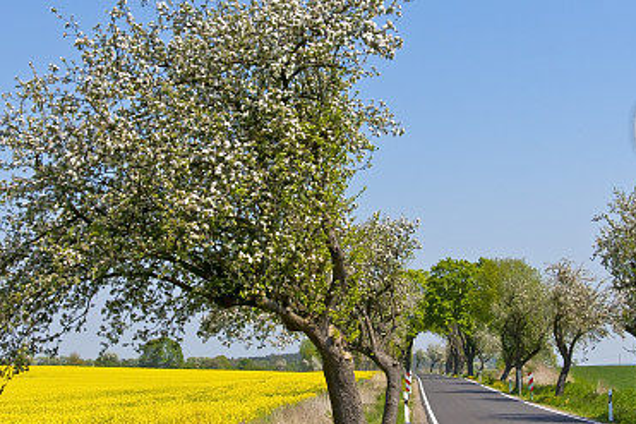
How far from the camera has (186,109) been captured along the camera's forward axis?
14.5 meters

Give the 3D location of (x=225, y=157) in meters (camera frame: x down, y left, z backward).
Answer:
(-0.88, 1.47, -14.27)

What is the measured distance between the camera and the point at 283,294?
15834mm

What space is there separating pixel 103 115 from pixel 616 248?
28.1m

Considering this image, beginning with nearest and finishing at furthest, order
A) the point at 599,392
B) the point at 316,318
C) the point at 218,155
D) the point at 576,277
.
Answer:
the point at 218,155 < the point at 316,318 < the point at 599,392 < the point at 576,277

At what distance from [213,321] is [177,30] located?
263 inches

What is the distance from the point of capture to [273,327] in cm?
2012

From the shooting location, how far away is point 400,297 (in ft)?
103

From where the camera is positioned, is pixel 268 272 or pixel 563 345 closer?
pixel 268 272

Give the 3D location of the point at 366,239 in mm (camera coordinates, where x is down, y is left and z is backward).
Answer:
(598, -1079, -20415)

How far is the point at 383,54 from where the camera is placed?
16.7 metres

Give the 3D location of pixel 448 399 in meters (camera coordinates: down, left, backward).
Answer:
(10.77, -7.58, -53.56)

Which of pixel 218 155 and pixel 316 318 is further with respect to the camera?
pixel 316 318

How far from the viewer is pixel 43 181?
14477 millimetres

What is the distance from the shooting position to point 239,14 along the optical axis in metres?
15.6

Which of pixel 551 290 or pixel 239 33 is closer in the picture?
pixel 239 33

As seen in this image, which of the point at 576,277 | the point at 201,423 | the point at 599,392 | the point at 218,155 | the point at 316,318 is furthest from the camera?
the point at 576,277

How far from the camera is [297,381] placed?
6581 centimetres

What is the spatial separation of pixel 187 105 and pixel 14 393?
42.9m

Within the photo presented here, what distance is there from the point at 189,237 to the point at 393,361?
48.9 feet

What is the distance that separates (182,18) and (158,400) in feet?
107

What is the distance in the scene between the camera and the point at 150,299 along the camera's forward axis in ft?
53.0

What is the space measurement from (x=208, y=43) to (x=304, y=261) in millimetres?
4075
